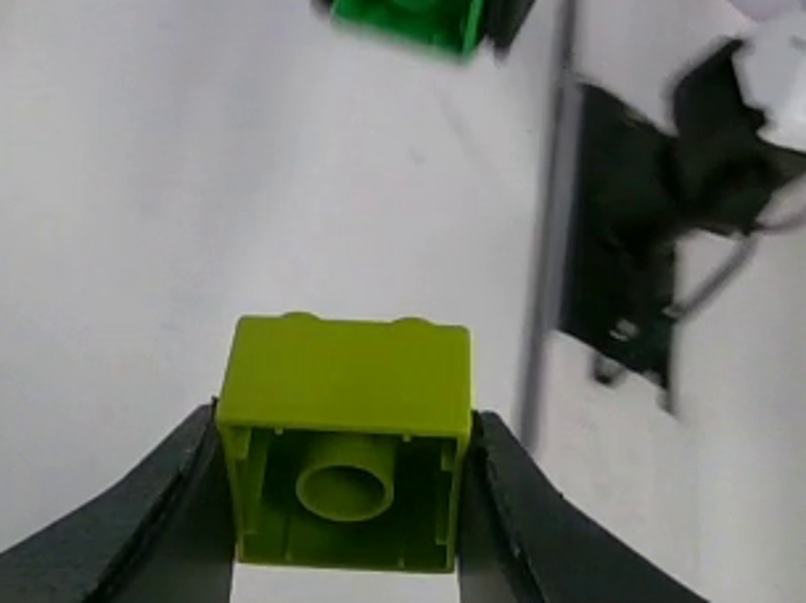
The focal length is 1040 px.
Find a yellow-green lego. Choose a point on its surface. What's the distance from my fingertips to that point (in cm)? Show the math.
Where the fingertips would meet: at (349, 428), depth ≈ 14.9 cm
Yellow-green lego: at (344, 416), depth ≈ 12.9 cm
Forward = object depth - fingertip depth = 12.9 - 14.9 = -2.0 cm
Right of the fingertips ≈ 0.0 cm
Down from the fingertips ≈ -0.4 cm
Total distance = √(forward² + right² + down²) = √((-2.0)² + 0.0² + (-0.4)²) = 2.0 cm
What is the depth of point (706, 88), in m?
0.560
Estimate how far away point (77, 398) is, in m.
0.422
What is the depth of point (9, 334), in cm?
41.5
